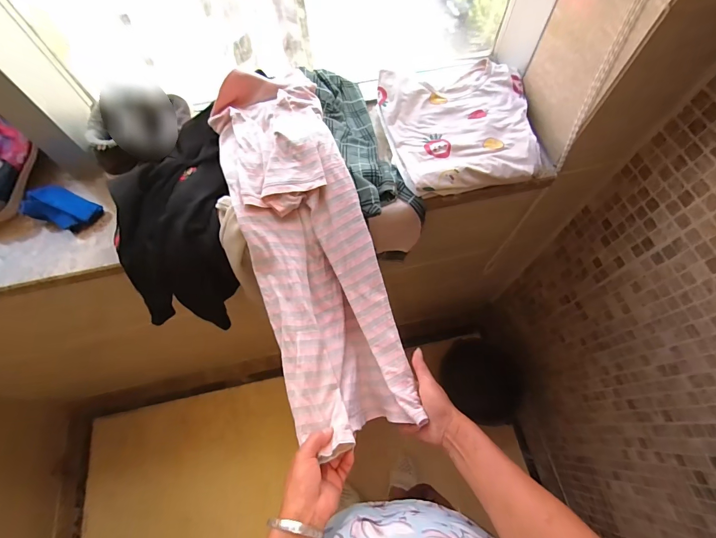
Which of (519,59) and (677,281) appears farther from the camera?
(519,59)

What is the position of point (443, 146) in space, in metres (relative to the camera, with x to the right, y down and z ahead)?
(0.171, -0.246, 0.685)

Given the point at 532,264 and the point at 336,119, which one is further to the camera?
the point at 532,264

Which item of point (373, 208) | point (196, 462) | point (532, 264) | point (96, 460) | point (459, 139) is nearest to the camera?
point (373, 208)

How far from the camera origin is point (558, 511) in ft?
1.212

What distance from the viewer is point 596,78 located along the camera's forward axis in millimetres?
578

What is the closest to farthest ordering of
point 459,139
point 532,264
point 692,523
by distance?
point 459,139, point 692,523, point 532,264

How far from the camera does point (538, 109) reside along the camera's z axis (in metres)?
0.752

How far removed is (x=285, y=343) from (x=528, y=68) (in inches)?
31.30

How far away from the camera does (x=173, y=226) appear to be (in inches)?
25.15

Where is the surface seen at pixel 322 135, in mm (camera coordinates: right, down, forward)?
(-68, -252, 644)

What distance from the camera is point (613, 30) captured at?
539 mm

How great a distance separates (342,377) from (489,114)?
610 millimetres

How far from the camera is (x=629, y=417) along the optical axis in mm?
877

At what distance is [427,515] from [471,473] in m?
0.081

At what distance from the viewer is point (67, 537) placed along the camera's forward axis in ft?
5.341

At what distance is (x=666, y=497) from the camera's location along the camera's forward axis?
2.769 ft

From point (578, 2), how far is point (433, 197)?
0.426 m

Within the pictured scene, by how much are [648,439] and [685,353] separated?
0.933 feet

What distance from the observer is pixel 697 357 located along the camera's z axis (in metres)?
0.670

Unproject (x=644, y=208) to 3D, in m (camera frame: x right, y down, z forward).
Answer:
(0.615, -0.130, 0.734)

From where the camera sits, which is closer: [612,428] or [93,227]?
[93,227]

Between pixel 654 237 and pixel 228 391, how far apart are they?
1588 millimetres
